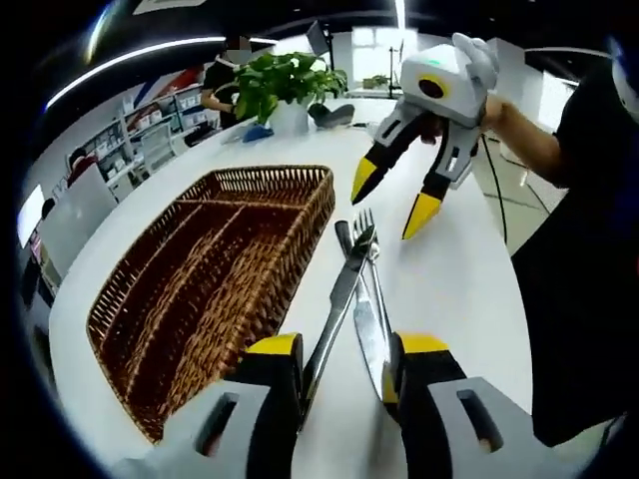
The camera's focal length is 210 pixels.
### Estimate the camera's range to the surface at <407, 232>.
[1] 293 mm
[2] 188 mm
[2] 188 mm

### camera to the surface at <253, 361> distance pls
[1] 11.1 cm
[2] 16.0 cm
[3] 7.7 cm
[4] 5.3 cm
[3] 7.7 cm

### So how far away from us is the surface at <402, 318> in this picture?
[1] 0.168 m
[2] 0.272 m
[1] 0.168 m

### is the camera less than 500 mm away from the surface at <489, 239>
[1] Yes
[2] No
[1] Yes

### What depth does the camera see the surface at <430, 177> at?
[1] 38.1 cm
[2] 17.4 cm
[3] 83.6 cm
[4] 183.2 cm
[2] 17.4 cm

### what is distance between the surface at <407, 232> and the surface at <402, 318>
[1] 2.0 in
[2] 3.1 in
[2] 3.1 in

